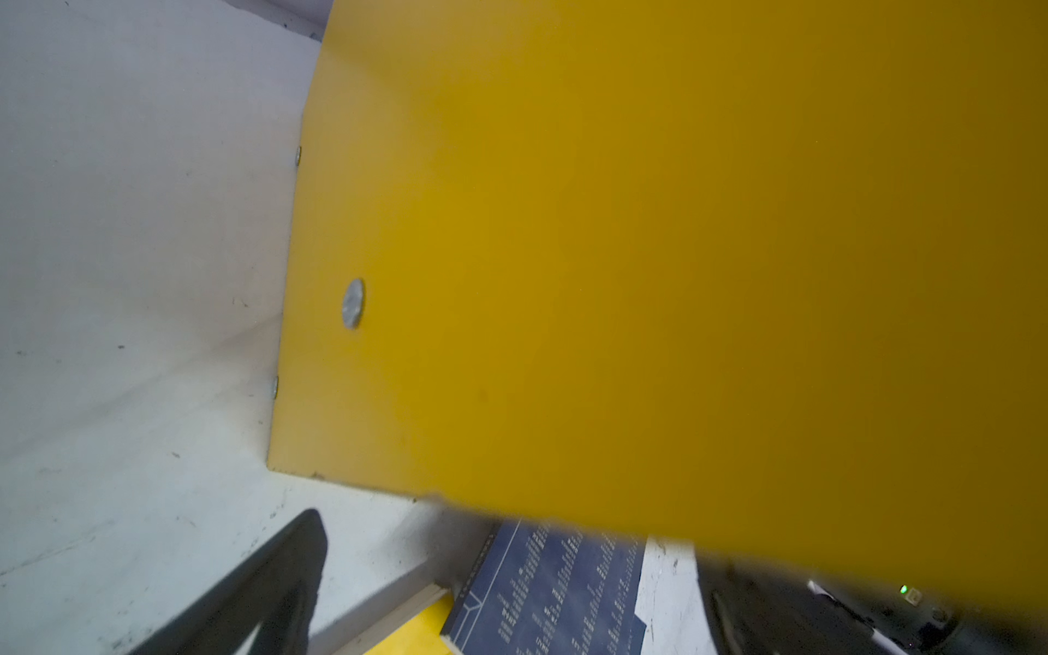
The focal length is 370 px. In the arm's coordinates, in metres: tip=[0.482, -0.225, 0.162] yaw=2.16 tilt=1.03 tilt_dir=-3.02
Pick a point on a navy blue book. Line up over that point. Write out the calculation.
Navy blue book: at (547, 596)
Spot straight below the gripper: (352, 513)
Error right in the picture ≈ 0.109 m
Error up in the picture ≈ -0.044 m
Picture right, in the arm's axes = (cos(yaw), sin(yaw)) = (cos(2.16), sin(2.16)) = (-0.556, 0.831)
Picture up, in the arm's axes = (-sin(yaw), cos(yaw)) = (-0.831, -0.556)
Move = error right * picture right + error up * picture up = 0.109 * (-0.556, 0.831) + (-0.044) * (-0.831, -0.556) = (-0.024, 0.115) m
New position = tip + move = (0.482, -0.225) + (-0.024, 0.115) = (0.458, -0.110) m
Distance to move = sqrt((-0.024)^2 + 0.115^2) = 0.117 m
Lined up to begin with (within 0.02 m)? 0.117 >= 0.02, so no
